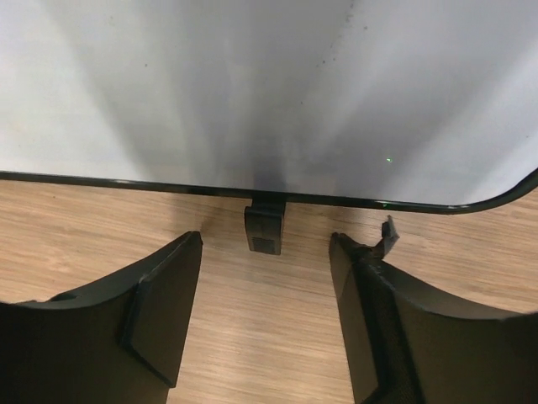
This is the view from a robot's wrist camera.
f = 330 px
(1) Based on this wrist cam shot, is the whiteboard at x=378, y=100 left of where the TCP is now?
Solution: no
